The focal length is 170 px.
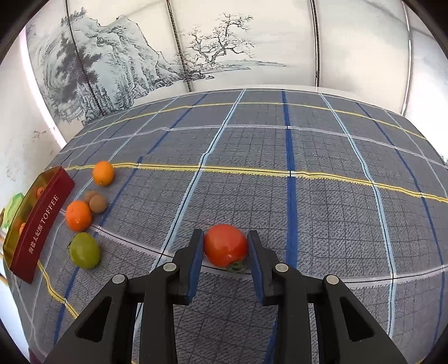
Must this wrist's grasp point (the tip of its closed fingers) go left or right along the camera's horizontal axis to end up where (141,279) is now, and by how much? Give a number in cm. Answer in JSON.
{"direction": "left", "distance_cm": 4.3}

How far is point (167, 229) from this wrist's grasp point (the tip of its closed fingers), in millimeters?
60

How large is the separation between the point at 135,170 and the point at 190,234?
0.148 meters

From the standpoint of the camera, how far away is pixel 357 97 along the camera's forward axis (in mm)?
343

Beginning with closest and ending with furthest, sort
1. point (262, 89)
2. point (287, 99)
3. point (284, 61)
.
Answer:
1. point (287, 99)
2. point (262, 89)
3. point (284, 61)

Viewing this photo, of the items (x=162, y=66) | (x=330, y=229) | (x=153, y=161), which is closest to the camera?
(x=330, y=229)

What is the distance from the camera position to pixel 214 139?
0.809ft

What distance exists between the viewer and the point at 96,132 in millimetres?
454

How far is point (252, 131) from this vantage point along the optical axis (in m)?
0.247

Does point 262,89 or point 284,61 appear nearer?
point 262,89

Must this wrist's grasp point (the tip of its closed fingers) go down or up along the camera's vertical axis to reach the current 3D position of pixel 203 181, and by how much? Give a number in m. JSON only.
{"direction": "up", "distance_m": 0.045}

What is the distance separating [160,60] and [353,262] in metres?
0.781

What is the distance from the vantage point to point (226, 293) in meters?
0.108

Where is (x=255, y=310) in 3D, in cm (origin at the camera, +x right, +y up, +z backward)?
(2.1, -8.3, -9.6)

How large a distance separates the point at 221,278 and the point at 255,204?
7.3cm

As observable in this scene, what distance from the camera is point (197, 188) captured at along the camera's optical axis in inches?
7.28

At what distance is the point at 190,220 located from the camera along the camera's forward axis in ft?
0.517

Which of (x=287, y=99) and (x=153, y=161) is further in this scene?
(x=287, y=99)

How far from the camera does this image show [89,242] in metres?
0.126

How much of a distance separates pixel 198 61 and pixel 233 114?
1.365 ft

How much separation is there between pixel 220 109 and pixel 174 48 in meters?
0.433

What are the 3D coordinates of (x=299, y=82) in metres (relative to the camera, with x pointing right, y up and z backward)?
(0.272, 0.391, -0.496)

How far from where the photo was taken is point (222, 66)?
51.6 cm

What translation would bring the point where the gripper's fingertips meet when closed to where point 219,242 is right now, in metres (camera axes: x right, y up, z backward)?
(-0.004, 0.002, 0.022)

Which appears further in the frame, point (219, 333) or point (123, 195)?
point (123, 195)

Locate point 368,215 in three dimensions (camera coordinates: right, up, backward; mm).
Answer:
(140, -25, -123)

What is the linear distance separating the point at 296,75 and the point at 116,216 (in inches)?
26.08
